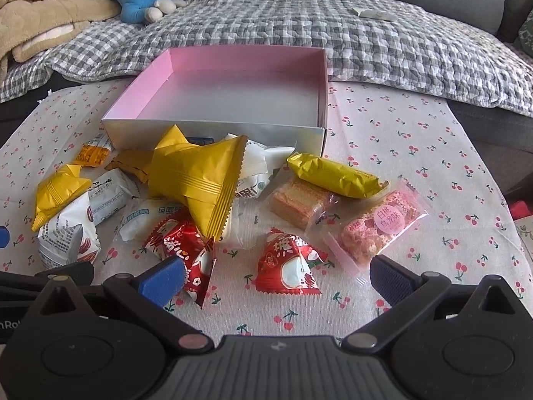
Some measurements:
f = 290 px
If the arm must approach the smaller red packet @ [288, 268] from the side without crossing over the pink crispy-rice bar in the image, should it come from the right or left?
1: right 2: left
2: left
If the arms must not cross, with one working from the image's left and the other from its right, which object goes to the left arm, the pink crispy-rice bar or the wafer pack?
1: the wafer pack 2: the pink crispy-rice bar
1: the wafer pack
